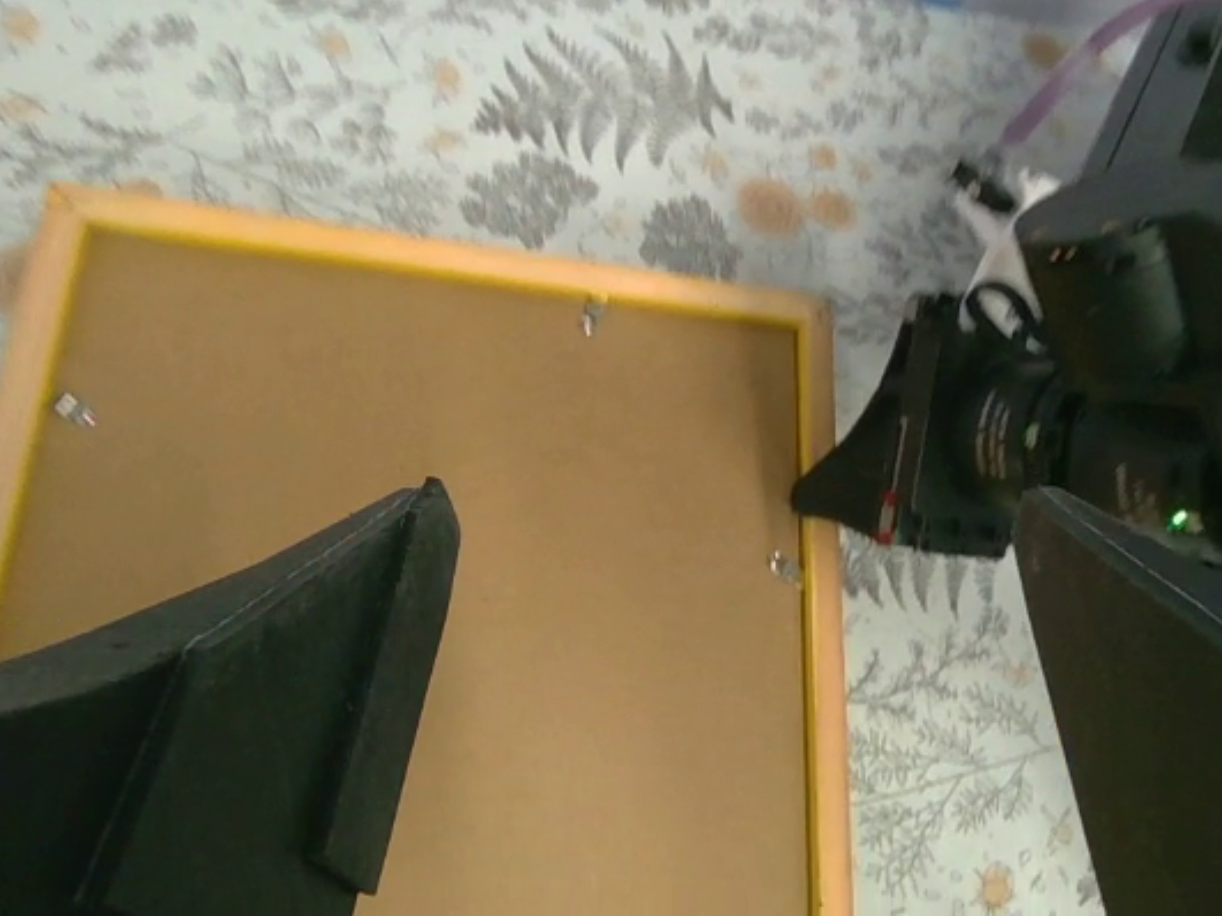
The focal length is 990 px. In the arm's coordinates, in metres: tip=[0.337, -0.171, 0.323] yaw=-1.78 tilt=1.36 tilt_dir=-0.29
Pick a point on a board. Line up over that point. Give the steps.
Board: pixel (459, 433)
Going straight down, the gripper lands at: (481, 731)
Error right in the image ≈ -0.024 m
Error up in the image ≈ 0.120 m
Image right, in the arm's axes = (cos(yaw), sin(yaw)) = (cos(-1.78), sin(-1.78)) = (-0.208, -0.978)
Image up, in the arm's axes = (-sin(yaw), cos(yaw)) = (0.978, -0.208)
Move = error right * image right + error up * image up = -0.024 * (-0.208, -0.978) + 0.120 * (0.978, -0.208) = (0.122, -0.001) m
New position = tip + move = (0.337, -0.171) + (0.122, -0.001) = (0.459, -0.172) m
Length of the move = sqrt(0.122^2 + (-0.001)^2) = 0.122 m
Lined up to begin with (within 0.02 m)? 0.122 >= 0.02, so no
